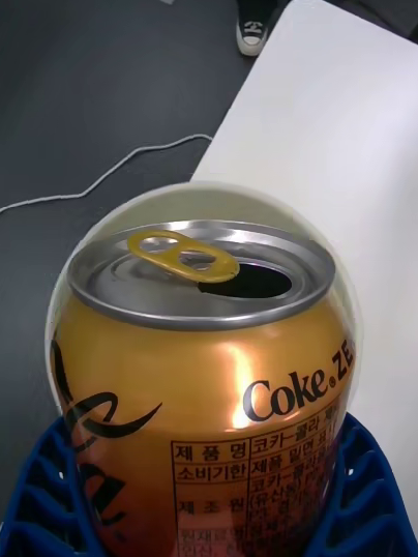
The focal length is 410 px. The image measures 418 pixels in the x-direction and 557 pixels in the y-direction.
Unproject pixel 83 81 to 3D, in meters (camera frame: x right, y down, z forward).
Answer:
(-0.429, -0.673, 1.374)

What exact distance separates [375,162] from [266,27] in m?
1.105

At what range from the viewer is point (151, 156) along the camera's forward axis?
1.329 meters

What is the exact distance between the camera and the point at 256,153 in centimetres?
55.9

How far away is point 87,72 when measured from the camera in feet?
4.531

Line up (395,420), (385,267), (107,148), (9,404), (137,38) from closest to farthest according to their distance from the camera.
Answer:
(395,420) → (385,267) → (9,404) → (107,148) → (137,38)

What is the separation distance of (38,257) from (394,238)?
1.037 m

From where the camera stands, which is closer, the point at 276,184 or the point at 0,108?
the point at 276,184

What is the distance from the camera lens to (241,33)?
1410 mm

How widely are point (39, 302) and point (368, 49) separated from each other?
1049mm

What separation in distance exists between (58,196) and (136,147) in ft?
0.972

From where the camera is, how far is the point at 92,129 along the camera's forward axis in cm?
133.8

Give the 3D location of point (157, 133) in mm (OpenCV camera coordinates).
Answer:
(-171, -485, 1349)

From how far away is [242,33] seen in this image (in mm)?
1407

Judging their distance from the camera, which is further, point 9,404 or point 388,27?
point 388,27

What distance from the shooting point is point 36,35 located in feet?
4.594

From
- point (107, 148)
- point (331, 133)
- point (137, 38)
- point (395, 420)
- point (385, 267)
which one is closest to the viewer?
point (395, 420)

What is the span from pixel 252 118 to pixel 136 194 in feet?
2.584

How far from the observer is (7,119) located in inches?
52.27

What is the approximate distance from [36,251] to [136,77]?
68.6cm

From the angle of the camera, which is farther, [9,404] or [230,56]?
[230,56]

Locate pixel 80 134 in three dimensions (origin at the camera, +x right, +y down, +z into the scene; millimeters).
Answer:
(-425, -477, 1332)

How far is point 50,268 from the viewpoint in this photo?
123.4 cm
